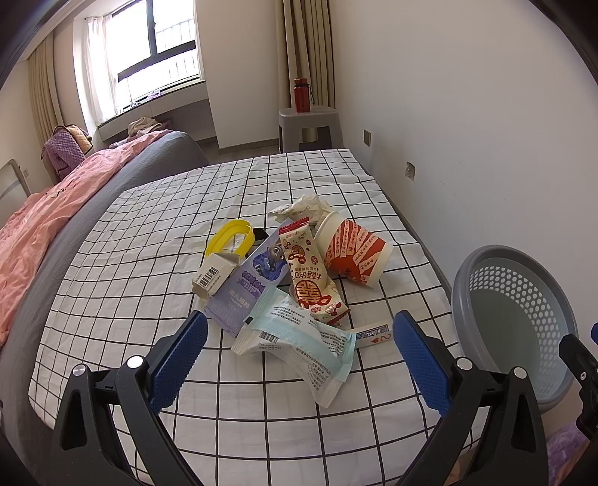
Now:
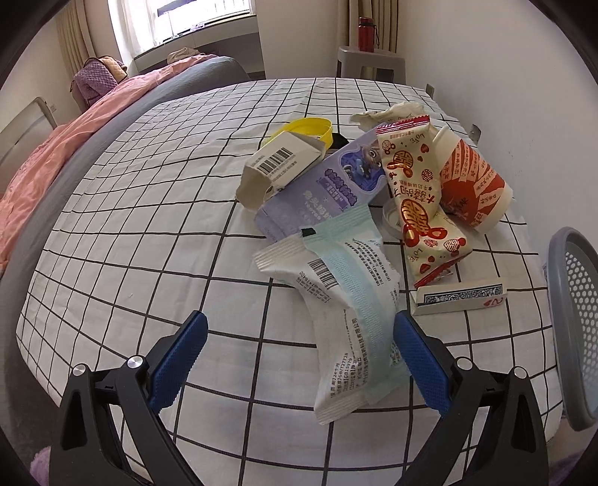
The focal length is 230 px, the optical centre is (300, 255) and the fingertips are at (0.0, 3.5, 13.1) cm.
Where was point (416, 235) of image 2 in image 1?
[306, 306]
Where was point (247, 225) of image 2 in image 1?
[203, 310]
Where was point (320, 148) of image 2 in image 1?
[236, 260]
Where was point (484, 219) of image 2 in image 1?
[367, 279]
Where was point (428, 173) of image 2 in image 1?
[314, 258]
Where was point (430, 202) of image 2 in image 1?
[319, 279]
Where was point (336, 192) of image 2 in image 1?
[250, 287]
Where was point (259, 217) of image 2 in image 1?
[206, 308]
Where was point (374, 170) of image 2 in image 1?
[278, 262]
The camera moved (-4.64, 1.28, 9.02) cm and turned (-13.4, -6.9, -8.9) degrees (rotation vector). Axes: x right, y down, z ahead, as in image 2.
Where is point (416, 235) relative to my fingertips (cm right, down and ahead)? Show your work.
In image 1: (306, 306)
Lens distortion: too large to triangulate
Depth by eye ≈ 13.6 cm
Right of the camera ≈ 7.6 cm
Down from the camera ≈ -1.3 cm
From the fingertips = (right, down, depth) - fingertips = (7.6, -1.3, 13.6) - (0.0, 3.5, 13.1) = (7.6, -4.8, 0.5) cm
Between the fingers? no
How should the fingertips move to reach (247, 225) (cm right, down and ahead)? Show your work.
In image 1: (203, 310)
Lens distortion: too large to triangulate
Depth by eye ≈ 18.4 cm
Right of the camera = (x - centre x) × depth / focal length = (247 - 300) × 18.4 / 230 = -4.2 cm
Down from the camera = (y - centre y) × depth / focal length = (225 - 255) × 18.4 / 230 = -2.4 cm
From the fingertips = (right, down, depth) - fingertips = (-4.2, -2.4, 18.4) - (0.0, 3.5, 13.1) = (-4.2, -5.9, 5.3) cm
Between the fingers? no
